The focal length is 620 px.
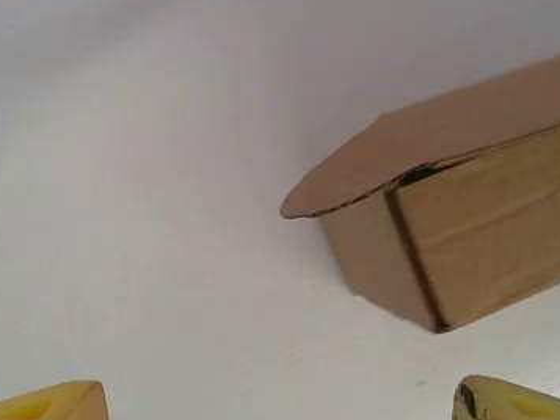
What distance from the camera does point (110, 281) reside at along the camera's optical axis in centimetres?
24.4

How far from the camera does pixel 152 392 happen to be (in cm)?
24.5

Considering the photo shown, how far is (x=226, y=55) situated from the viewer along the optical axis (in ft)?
0.824

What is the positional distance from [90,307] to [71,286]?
11mm

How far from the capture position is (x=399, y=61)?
259mm

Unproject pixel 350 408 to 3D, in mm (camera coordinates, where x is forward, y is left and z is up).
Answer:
(253, -29, -80)

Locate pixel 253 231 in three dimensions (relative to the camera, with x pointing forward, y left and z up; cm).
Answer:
(25.1, 1.1, -0.8)

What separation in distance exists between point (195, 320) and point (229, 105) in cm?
8.8

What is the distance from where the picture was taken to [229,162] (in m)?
0.250

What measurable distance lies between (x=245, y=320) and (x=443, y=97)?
12.1 cm

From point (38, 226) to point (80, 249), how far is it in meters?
0.019

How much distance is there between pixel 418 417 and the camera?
0.256 meters

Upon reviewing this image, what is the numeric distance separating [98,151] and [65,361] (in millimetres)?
84

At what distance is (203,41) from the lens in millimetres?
250

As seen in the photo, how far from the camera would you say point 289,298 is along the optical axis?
0.826ft

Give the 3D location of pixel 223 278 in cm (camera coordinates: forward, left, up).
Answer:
(24.9, 2.3, -2.7)

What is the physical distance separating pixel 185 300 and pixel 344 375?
71 mm

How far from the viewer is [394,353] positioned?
0.839 ft
